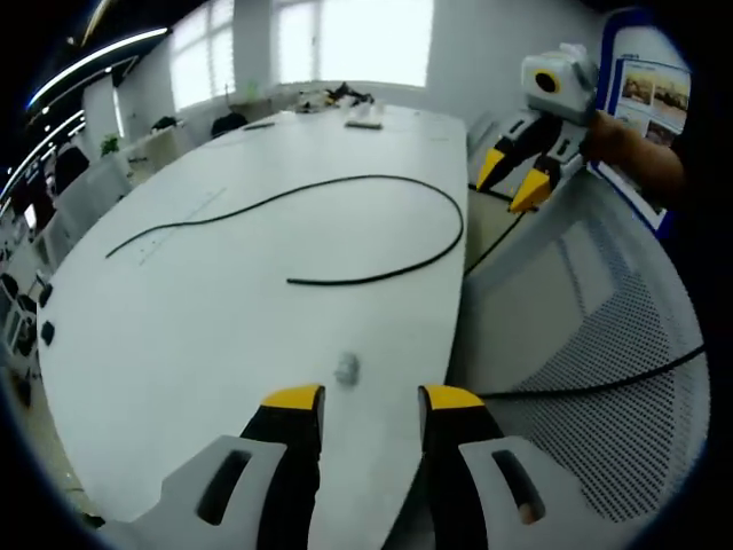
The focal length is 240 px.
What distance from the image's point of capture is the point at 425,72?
151.8cm

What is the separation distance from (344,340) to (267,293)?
0.126 m

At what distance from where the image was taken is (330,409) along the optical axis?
21.7cm

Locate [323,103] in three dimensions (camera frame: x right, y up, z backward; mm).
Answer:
(-293, 1075, -1207)

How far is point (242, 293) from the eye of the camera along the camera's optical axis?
0.996ft

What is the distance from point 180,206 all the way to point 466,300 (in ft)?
2.198

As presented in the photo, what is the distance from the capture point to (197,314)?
27.3 centimetres

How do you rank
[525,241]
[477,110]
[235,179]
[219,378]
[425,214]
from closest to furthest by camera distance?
[219,378], [525,241], [425,214], [235,179], [477,110]

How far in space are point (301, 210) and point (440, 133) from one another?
0.908 meters

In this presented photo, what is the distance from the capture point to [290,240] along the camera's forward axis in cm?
38.3

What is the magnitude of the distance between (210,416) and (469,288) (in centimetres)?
38.8

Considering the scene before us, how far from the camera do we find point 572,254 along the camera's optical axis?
186 millimetres

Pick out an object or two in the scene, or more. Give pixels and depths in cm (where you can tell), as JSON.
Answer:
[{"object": "gland", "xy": [346, 369], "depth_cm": 23.6}, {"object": "cable", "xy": [378, 177]}]

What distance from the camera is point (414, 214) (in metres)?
0.455

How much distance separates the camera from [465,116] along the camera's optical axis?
5.427 ft

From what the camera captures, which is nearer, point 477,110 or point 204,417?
point 204,417

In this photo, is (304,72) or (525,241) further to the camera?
(304,72)

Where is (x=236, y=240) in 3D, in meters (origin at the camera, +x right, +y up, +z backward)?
(-0.236, 0.065, -0.378)
